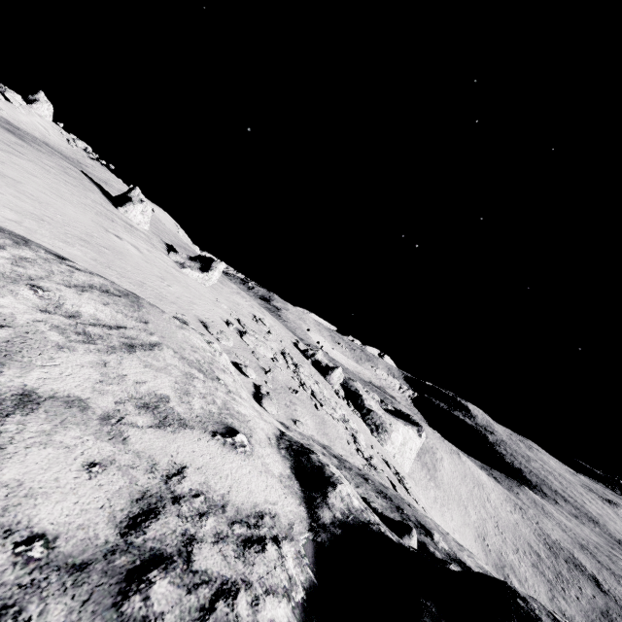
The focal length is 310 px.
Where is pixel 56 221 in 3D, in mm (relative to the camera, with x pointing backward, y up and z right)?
(-12680, 3665, -10362)

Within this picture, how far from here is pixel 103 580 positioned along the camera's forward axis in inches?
126

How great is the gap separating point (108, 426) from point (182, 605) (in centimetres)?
278

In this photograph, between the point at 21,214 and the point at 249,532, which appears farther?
the point at 21,214

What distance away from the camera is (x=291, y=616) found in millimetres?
3949

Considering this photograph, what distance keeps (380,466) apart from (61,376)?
1043 inches

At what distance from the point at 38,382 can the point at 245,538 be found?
3984 millimetres

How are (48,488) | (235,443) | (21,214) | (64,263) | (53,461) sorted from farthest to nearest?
(21,214), (64,263), (235,443), (53,461), (48,488)

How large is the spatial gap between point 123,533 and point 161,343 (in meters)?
5.44

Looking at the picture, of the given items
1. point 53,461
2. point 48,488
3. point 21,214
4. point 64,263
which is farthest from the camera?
point 21,214

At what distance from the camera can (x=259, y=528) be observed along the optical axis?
4.91 metres

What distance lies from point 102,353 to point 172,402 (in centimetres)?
178

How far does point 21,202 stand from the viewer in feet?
38.1

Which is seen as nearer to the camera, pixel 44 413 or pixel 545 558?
pixel 44 413

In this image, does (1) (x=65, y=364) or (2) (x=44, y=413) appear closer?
(2) (x=44, y=413)

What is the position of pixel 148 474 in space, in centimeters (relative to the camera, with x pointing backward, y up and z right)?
(-461, -243, -241)

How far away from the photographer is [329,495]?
711 cm

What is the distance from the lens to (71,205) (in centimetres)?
1540

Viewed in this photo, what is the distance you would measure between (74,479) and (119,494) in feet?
1.85

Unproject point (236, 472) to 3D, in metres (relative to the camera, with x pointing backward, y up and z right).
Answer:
(-5.79, -3.01, -1.38)

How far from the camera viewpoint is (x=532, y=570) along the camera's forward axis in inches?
2349

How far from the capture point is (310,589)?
15.0 feet

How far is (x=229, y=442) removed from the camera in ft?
21.0
